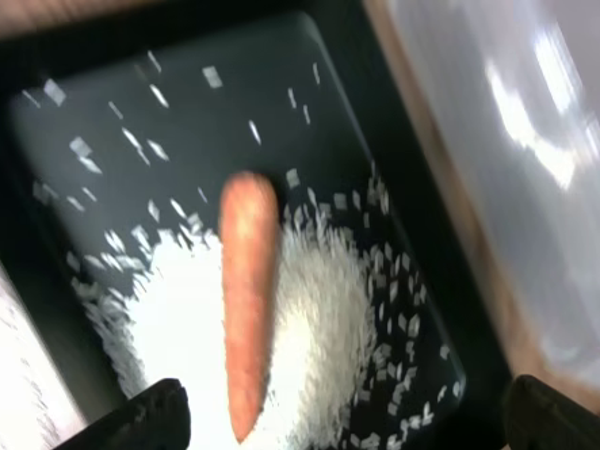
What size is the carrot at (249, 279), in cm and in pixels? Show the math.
True span ≈ 12.8 cm
Endpoints: (249, 172), (249, 434)
Apparent span = 434 − 172 = 262 px
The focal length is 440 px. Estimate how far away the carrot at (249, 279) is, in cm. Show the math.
Distance from the camera = focal length × true span / apparent span = 440 × 12.8 / 262 = 21.5 cm
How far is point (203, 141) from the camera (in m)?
0.223
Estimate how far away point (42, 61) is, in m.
0.188
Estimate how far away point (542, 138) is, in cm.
20.7
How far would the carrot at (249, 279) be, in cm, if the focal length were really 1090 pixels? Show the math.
Distance from the camera = focal length × true span / apparent span = 1090 × 12.8 / 262 = 53.3 cm
